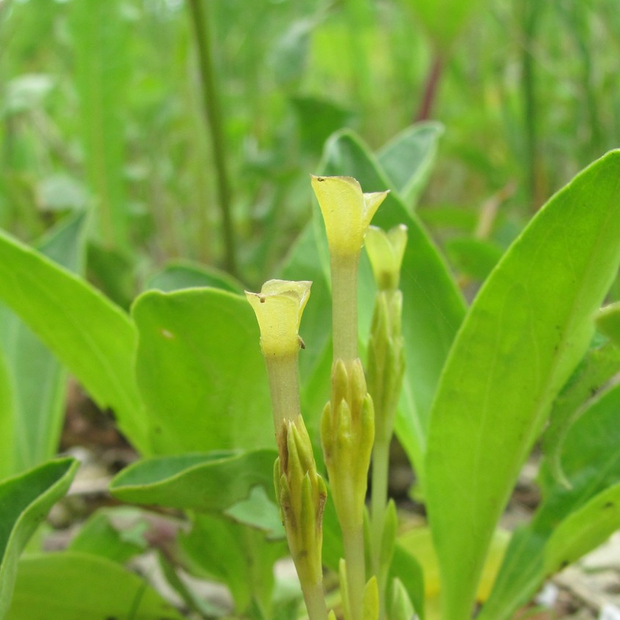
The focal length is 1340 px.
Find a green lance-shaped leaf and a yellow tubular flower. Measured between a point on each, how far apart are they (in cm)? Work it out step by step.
Green lance-shaped leaf: pixel (519, 370), depth ≈ 15.5 cm
Yellow tubular flower: pixel (282, 344), depth ≈ 12.4 cm
Difference in the image plane ≈ 2.6 cm
Depth difference = 15.5 - 12.4 = 3.1 cm
Straight-line distance = sqrt(difference in the image plane^2 + depth difference^2) = sqrt(2.6^2 + 3.1^2) = 4.0 cm
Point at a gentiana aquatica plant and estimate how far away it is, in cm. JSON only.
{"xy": [365, 582], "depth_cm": 14.5}
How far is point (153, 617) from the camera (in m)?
0.19
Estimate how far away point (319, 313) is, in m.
0.19
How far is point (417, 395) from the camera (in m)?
0.18
